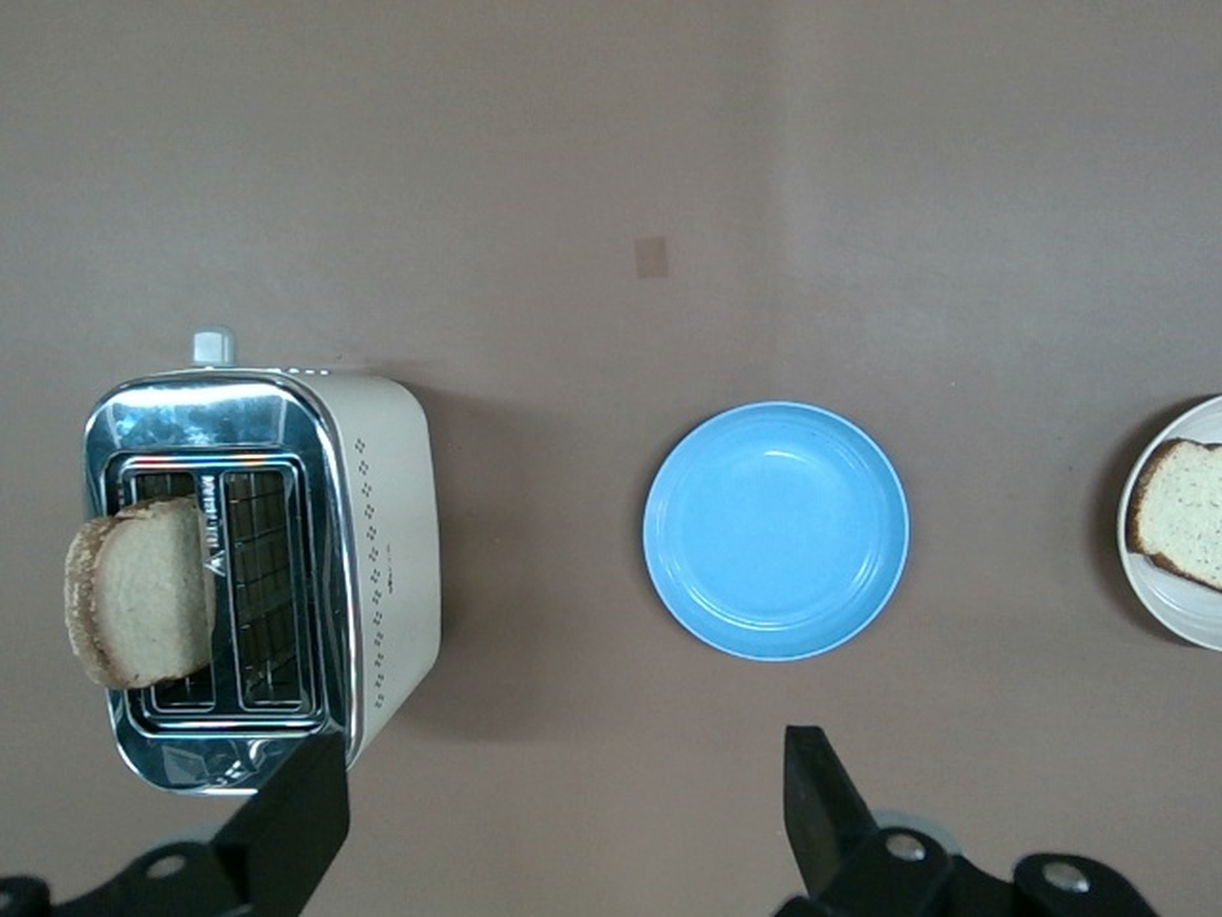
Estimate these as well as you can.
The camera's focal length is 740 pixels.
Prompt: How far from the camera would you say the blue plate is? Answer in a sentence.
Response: The blue plate sits about 56.9 cm away.

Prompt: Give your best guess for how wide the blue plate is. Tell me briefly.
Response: Looks like 19.8 cm.

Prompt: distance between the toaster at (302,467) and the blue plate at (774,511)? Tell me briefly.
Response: Somewhere around 33.8 cm.

